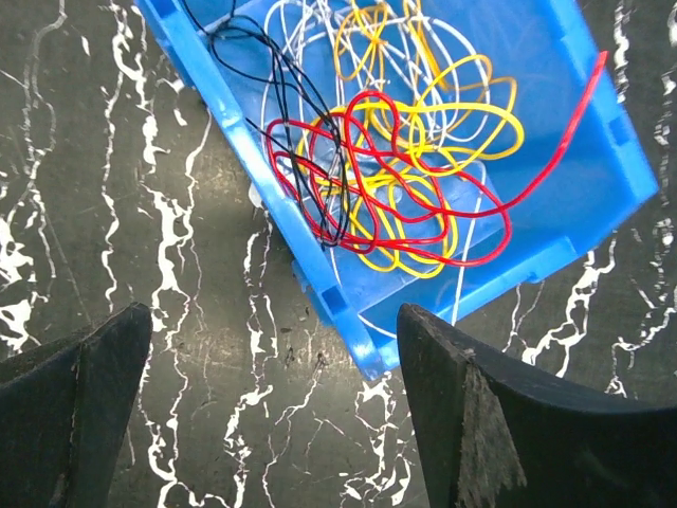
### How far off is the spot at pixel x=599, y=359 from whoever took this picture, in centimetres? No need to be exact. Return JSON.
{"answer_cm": 35}

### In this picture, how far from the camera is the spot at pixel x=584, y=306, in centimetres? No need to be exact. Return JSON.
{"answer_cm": 34}

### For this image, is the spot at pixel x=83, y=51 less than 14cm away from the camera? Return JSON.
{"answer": false}

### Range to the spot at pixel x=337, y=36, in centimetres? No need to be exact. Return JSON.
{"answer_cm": 27}

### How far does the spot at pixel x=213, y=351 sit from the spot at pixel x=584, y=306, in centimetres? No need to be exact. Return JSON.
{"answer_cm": 26}

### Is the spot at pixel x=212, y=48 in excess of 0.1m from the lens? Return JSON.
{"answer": true}

